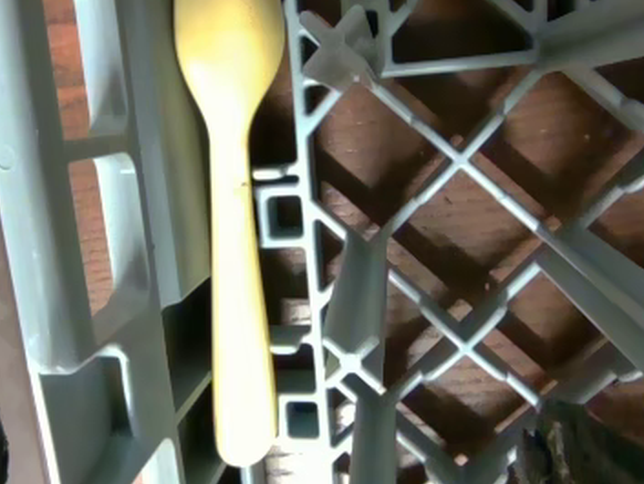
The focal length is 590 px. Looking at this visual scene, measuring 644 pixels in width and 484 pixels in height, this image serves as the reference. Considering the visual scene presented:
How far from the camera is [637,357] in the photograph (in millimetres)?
106

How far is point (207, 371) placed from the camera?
0.171 meters

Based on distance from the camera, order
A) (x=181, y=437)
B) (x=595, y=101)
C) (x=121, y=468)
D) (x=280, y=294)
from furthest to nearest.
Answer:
1. (x=280, y=294)
2. (x=595, y=101)
3. (x=181, y=437)
4. (x=121, y=468)

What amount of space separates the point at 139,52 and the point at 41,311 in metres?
0.065

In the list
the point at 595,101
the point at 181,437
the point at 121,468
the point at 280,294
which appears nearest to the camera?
the point at 121,468

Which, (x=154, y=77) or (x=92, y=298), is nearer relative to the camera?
(x=154, y=77)

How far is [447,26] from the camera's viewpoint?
0.175 metres

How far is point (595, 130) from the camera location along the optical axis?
180 mm

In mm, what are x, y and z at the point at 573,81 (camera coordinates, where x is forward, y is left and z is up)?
(178, -72, 46)

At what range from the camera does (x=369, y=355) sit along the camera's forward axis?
0.104m

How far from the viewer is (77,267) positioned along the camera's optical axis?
106 millimetres

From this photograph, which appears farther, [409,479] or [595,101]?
[409,479]

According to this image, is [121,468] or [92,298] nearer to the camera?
[121,468]

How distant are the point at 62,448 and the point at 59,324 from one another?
0.026m

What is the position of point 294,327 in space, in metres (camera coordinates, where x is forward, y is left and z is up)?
(0.187, 0.009, -0.027)

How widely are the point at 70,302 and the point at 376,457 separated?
94 mm

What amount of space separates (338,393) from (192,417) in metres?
0.051

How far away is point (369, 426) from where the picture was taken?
17.4 centimetres

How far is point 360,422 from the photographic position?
0.178 metres

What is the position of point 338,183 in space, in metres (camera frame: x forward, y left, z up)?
(0.191, -0.005, 0.019)

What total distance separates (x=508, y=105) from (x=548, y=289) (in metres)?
0.063

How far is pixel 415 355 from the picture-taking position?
0.200 meters
